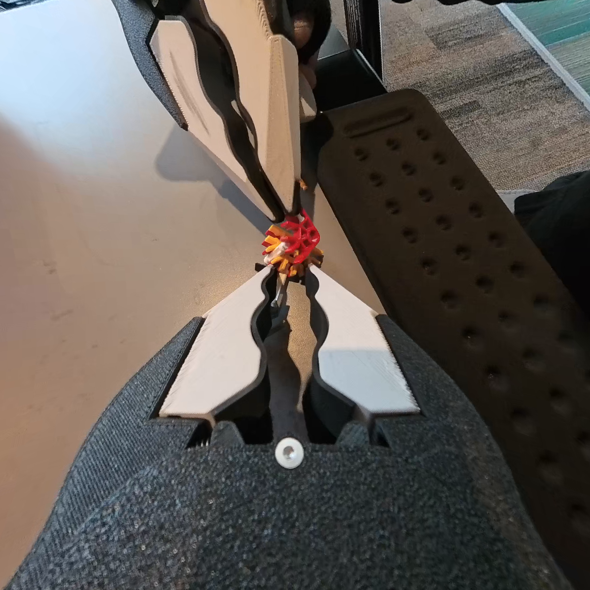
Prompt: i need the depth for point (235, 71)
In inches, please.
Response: It's 4.0 inches away.

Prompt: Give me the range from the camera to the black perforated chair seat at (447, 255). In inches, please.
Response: 5.7 inches or so.

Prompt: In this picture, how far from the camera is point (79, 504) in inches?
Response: Estimated at 1.9 inches.

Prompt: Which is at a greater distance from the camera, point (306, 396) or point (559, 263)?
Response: Point (559, 263) lies farther out.

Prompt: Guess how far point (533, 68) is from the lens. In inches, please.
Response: Estimated at 47.3 inches.

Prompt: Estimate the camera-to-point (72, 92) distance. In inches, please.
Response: 7.9 inches, roughly.

